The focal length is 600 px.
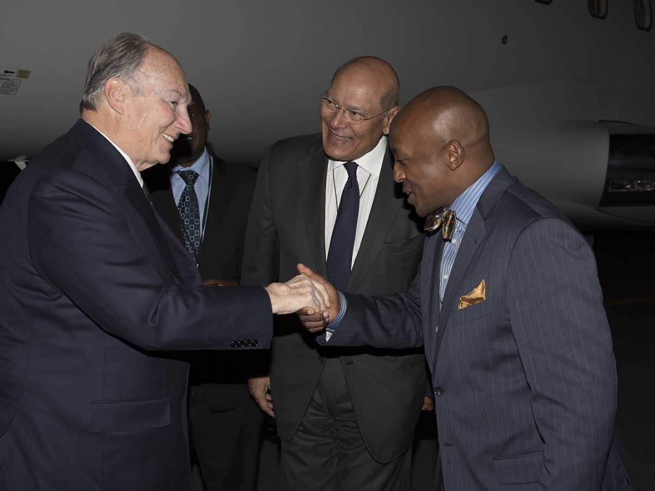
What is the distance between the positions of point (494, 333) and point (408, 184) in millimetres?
515

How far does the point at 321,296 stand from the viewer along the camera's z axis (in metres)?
1.92

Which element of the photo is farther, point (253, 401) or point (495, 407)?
point (253, 401)

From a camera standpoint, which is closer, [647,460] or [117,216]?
[117,216]

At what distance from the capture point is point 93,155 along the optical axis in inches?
60.5

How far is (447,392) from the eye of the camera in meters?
1.63

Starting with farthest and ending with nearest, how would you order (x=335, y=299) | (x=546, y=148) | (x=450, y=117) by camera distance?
(x=546, y=148)
(x=335, y=299)
(x=450, y=117)

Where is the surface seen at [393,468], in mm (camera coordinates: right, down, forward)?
(253, 849, 2285)

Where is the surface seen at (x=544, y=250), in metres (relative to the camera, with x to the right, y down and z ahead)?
(0.50, 0.01, 1.37)

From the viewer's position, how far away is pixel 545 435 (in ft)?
4.58

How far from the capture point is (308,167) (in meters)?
2.35

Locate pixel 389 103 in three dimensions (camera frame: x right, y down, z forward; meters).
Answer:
(0.24, -0.54, 2.28)

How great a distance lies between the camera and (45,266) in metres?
1.43

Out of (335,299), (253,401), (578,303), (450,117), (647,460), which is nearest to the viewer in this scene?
(578,303)

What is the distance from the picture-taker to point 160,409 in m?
1.60

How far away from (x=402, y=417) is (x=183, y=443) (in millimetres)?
871

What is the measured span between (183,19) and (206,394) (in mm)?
2117

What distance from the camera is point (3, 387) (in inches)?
59.3

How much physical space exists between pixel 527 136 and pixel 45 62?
3.68 metres

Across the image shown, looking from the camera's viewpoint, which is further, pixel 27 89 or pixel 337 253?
pixel 27 89

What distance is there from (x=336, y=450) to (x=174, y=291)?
116cm

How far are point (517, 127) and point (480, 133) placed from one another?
3.62m

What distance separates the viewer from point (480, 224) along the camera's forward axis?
1559mm
